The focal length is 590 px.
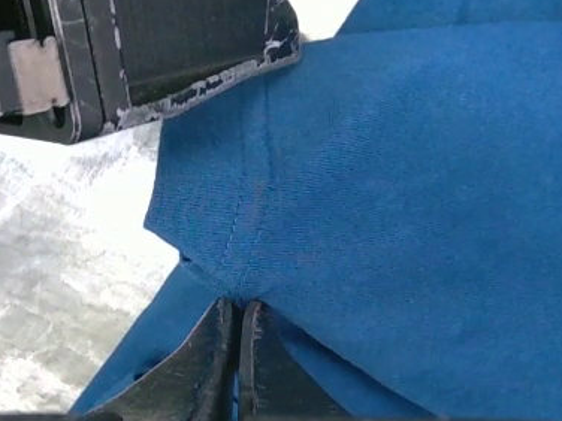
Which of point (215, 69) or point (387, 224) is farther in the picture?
point (387, 224)

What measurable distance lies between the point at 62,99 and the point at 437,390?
0.472 ft

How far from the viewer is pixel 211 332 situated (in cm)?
11.7

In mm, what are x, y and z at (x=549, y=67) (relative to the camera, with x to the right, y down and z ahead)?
(75, -40, 167)

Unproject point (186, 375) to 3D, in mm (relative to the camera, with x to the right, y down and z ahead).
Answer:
(-15, 26, 92)

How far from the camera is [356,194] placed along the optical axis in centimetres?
17.5

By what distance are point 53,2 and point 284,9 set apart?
0.244 feet

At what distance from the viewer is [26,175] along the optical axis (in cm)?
19.9

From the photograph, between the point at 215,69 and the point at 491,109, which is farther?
the point at 491,109

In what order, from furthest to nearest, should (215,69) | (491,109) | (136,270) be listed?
(136,270), (491,109), (215,69)

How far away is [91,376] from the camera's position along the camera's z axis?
211mm

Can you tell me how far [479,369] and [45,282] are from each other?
0.149 m

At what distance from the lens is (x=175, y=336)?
0.194 meters

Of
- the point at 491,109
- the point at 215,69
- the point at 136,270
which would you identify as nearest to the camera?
the point at 215,69

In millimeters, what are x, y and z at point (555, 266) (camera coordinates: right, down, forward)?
(81, 17, 175)

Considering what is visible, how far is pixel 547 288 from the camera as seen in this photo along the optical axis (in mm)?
176

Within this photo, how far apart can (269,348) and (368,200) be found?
80 mm

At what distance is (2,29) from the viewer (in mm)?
85

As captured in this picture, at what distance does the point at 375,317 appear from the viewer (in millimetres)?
180

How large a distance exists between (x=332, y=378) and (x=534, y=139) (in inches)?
3.72

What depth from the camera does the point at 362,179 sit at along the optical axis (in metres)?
0.174

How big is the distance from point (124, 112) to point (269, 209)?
79 millimetres
